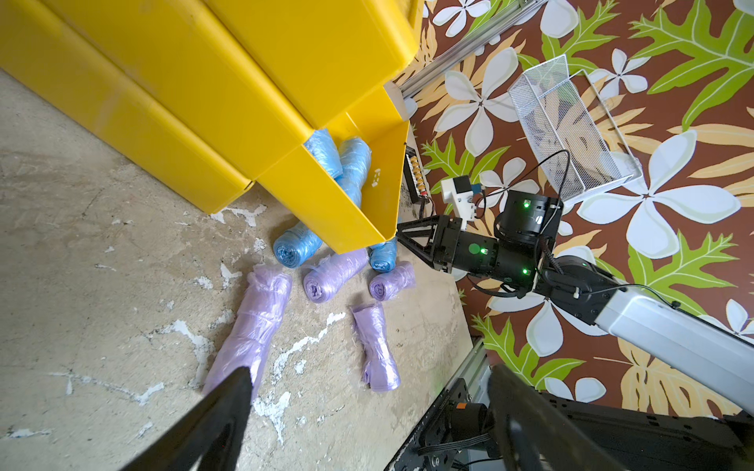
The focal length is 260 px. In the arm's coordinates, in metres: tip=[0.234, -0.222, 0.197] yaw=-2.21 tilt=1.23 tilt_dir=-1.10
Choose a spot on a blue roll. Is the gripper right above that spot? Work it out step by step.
Blue roll: pixel (320, 146)
Where the gripper would land: (175, 391)
Gap right in the image ≈ 0.011 m
Gap up in the image ≈ 0.169 m
Image right, in the arm's axes = (cos(yaw), sin(yaw)) = (cos(-2.21), sin(-2.21)) = (-0.597, -0.803)
Image up, in the arm's axes = (-sin(yaw), cos(yaw)) = (0.803, -0.597)
Move = gap right * image right + gap up * image up = 0.011 * (-0.597, -0.803) + 0.169 * (0.803, -0.597) = (0.129, -0.110) m
Goal = tip + move = (0.234, -0.222) + (0.129, -0.110) = (0.363, -0.332) m
Length of the move = sqrt(0.129^2 + (-0.110)^2) = 0.170 m
Lined up (within 0.02 m)? 0.170 >= 0.02, so no
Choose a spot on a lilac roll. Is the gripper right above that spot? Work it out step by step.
Lilac roll: pixel (381, 368)
Where the gripper would land: (175, 391)
Gap right in the image ≈ 0.214 m
Gap up in the image ≈ 0.027 m
Image right, in the arm's axes = (cos(yaw), sin(yaw)) = (cos(-2.21), sin(-2.21)) = (-0.597, -0.803)
Image up, in the arm's axes = (-sin(yaw), cos(yaw)) = (0.803, -0.597)
Move = gap right * image right + gap up * image up = 0.214 * (-0.597, -0.803) + 0.027 * (0.803, -0.597) = (-0.106, -0.188) m
Goal = tip + move = (0.234, -0.222) + (-0.106, -0.188) = (0.128, -0.410) m
Length of the move = sqrt((-0.106)^2 + (-0.188)^2) = 0.216 m
Lined up (within 0.02 m)? 0.216 >= 0.02, so no
